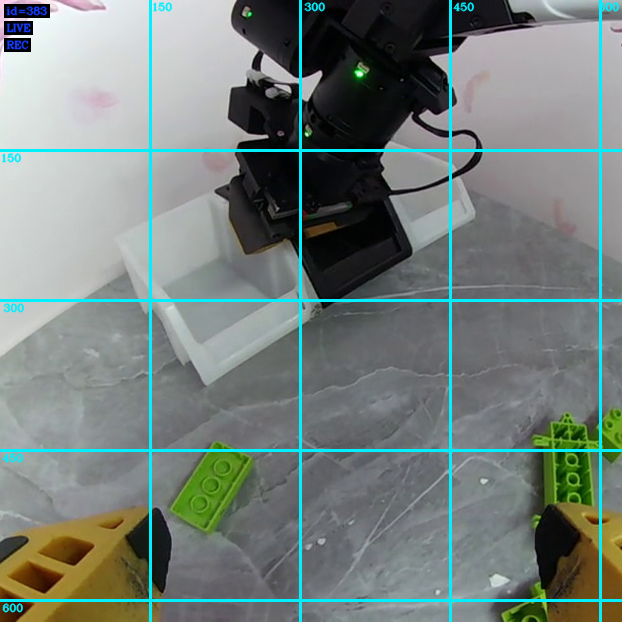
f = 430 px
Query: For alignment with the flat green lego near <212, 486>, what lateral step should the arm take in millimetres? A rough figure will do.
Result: left 101
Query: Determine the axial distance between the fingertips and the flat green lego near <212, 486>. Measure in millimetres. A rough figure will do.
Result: 129
